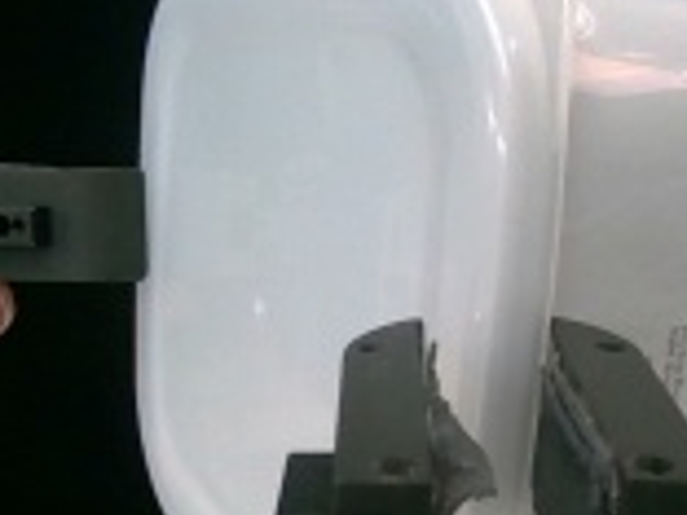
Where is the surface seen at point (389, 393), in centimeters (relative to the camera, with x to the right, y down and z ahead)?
(0.4, 1.3, 8.8)

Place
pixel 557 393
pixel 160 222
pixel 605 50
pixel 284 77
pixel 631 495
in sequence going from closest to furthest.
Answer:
pixel 631 495 < pixel 557 393 < pixel 605 50 < pixel 284 77 < pixel 160 222

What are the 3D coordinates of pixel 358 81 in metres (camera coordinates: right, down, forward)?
(0.002, -0.025, 0.140)

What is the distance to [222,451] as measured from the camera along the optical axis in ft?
0.61

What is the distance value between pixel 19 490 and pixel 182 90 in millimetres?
1118

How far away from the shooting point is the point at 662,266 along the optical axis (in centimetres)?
14.4

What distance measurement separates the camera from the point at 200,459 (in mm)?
193

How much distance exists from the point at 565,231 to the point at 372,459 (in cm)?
5.9

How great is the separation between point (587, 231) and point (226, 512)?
97mm

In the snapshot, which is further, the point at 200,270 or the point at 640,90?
the point at 200,270

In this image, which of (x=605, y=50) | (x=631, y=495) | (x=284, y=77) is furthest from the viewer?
(x=284, y=77)

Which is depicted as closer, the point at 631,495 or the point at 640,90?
the point at 631,495

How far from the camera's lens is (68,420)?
3.978 feet

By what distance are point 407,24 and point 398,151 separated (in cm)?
1.6

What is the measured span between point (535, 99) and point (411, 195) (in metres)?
0.03

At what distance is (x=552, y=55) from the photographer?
112mm

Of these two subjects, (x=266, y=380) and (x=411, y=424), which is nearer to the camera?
(x=411, y=424)

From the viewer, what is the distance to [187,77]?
0.633 feet

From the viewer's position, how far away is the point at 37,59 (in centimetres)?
110.5

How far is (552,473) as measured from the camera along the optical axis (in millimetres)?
93

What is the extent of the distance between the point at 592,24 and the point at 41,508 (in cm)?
121.4

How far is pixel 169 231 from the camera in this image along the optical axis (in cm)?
20.1

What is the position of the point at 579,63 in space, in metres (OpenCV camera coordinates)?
(0.030, -0.025, 0.124)
